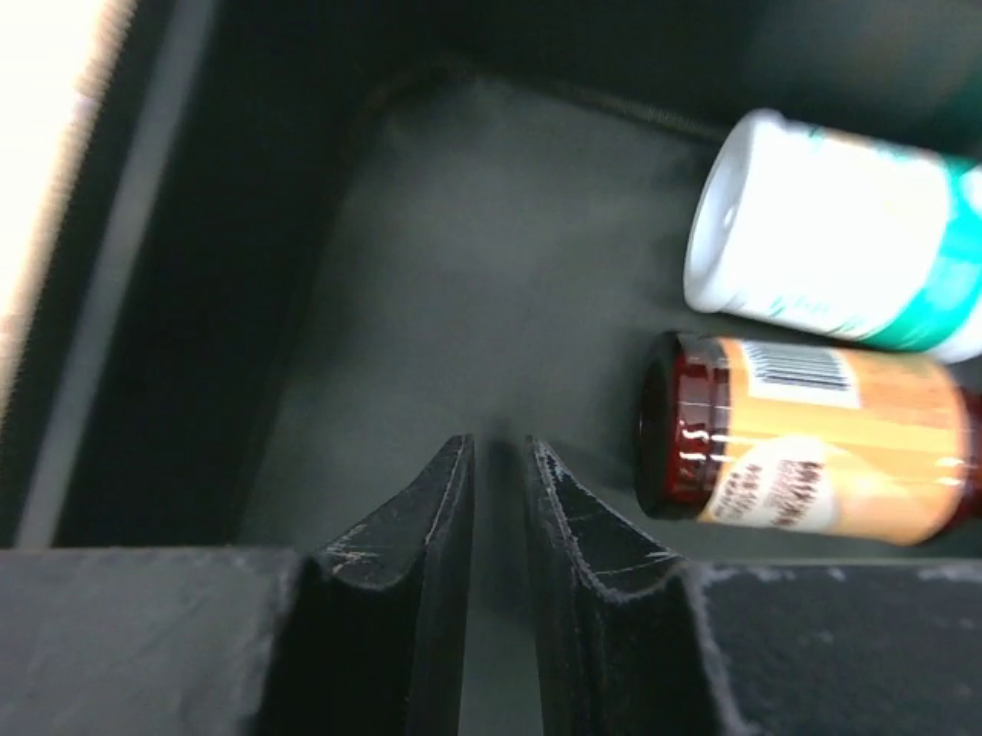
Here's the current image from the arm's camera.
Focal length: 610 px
how much to nudge the hand left or right for the green label located at (942, 305)
=> The sideways correction needed to align the end effector with the green label located at (942, 305) is 93 millimetres to the right.
Operator question: is the orange label located at (847, 440) to the gripper's left in this view? Yes or no?
=> No
from the fingertips, is the white bottle located at (844, 236) under 70 millimetres away
Yes or no?
=> No
